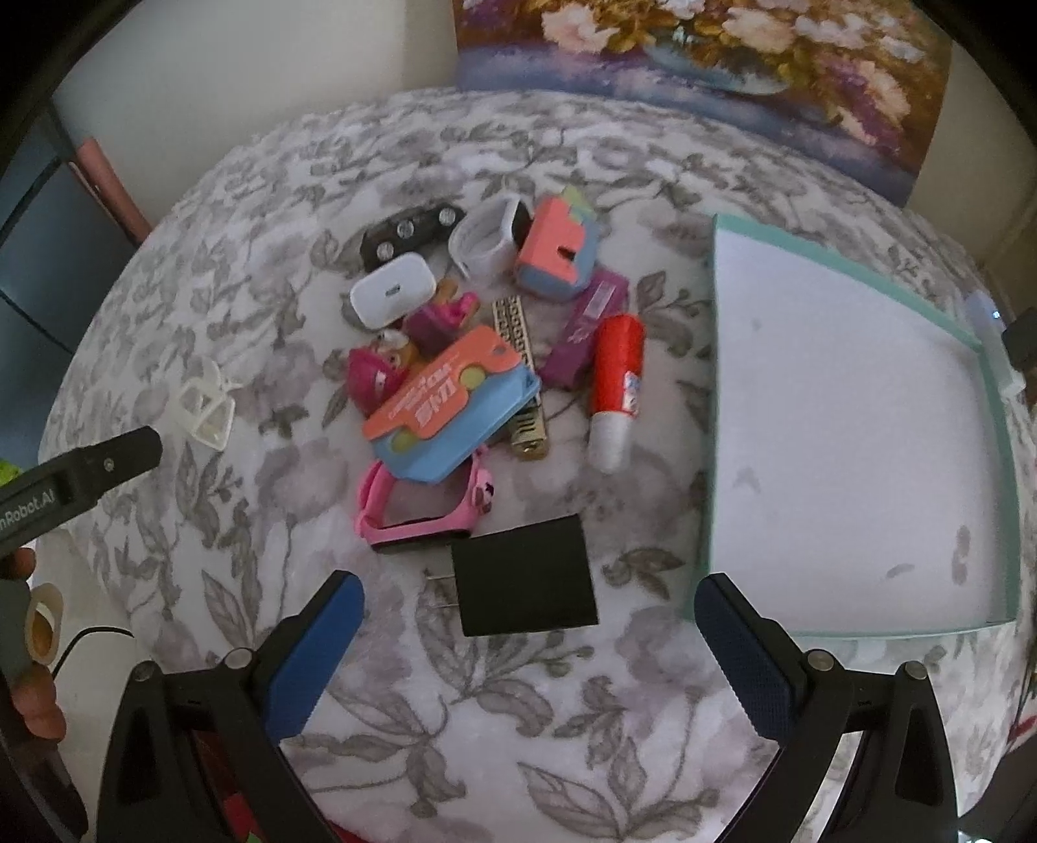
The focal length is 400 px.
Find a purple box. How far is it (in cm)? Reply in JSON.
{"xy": [587, 328], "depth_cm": 18.9}
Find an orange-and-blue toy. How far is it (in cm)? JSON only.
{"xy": [454, 406], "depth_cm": 15.1}
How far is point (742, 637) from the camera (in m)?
0.075
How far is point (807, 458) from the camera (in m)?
0.167
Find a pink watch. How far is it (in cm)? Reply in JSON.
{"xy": [428, 503], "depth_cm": 17.7}
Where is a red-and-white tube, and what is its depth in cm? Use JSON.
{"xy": [614, 393], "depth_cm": 16.6}
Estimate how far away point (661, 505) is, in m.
0.169
